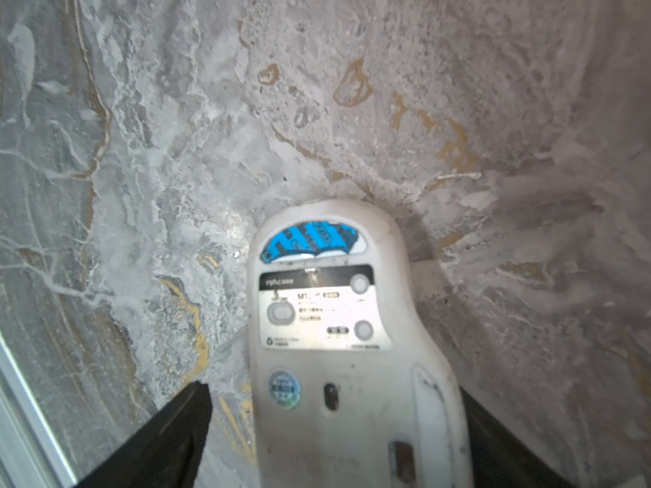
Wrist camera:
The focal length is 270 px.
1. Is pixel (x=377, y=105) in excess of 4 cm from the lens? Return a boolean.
True
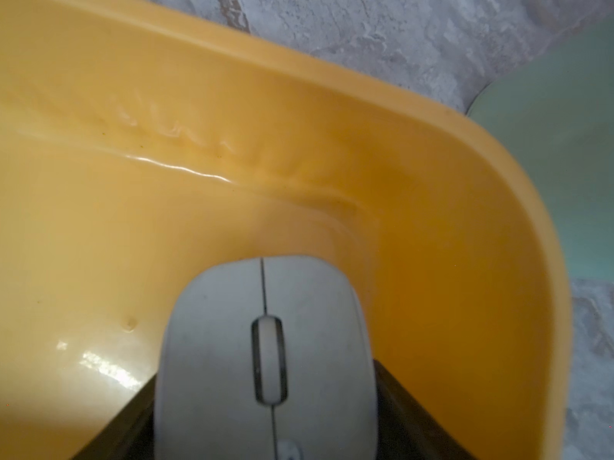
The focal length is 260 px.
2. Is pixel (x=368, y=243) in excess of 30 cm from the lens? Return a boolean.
False
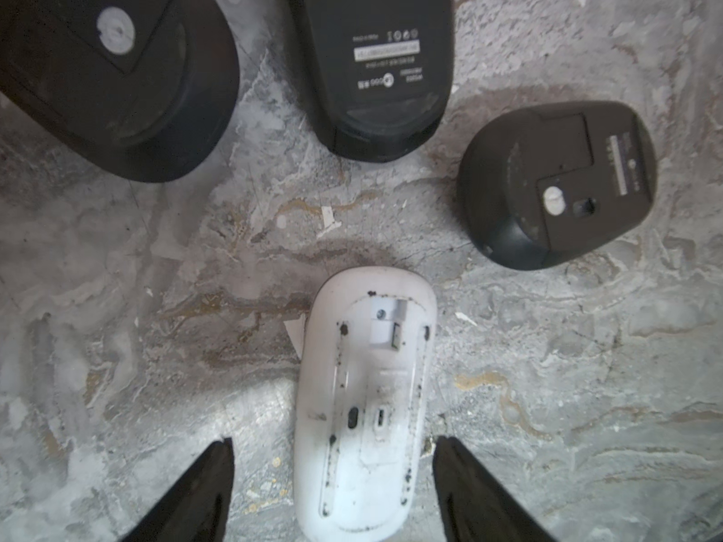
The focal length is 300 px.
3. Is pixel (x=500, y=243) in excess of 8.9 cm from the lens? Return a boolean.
True
